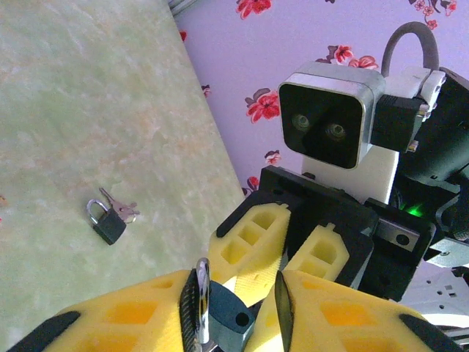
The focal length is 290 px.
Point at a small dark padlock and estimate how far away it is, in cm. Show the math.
Position in the image: (110, 226)
Opposite edges: (88, 203), (120, 235)
Size in pixels = sqrt((120 - 88)^2 + (235 - 203)^2) = 45 px
Real size: about 4.9 cm
Distance = focal length * real size / size in pixels = 290 * 4.9 / 45 = 31.6 cm
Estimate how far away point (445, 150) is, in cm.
18.4
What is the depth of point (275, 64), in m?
0.75
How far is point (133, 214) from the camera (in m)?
0.36
